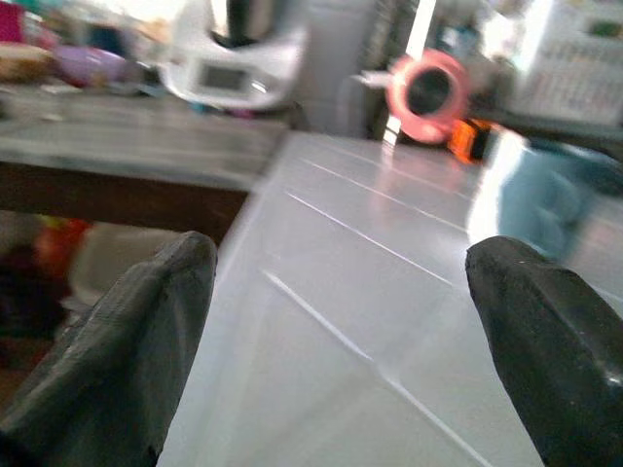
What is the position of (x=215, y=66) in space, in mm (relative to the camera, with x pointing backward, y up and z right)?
(-808, 332, -198)

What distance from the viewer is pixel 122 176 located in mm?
450

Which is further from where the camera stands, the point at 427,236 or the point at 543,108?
the point at 543,108

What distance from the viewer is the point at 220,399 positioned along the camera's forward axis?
0.515 feet

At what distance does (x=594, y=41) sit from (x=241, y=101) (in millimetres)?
631

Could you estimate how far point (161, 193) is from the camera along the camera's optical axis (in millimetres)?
464

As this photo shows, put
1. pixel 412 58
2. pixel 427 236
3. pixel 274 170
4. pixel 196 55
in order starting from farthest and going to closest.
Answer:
1. pixel 196 55
2. pixel 412 58
3. pixel 274 170
4. pixel 427 236

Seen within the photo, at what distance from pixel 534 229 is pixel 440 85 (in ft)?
1.597

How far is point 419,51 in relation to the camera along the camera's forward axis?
703mm

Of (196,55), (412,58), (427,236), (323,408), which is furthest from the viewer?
(196,55)

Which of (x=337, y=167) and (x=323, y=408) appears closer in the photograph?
(x=323, y=408)

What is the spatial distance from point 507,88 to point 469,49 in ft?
0.401

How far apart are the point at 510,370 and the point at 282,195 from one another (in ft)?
1.109

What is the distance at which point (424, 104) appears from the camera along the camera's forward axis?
700mm

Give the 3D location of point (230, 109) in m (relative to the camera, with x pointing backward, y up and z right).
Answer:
(-0.797, 0.240, -0.165)

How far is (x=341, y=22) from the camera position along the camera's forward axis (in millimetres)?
937

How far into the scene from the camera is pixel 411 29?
2.825 ft

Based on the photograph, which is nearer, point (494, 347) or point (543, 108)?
point (494, 347)

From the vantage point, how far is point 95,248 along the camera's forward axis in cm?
101.0

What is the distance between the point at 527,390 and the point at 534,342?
0.034 feet

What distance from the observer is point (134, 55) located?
99.8cm

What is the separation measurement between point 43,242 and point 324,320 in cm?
109.1

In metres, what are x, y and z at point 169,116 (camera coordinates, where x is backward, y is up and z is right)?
(-0.718, 0.204, -0.259)
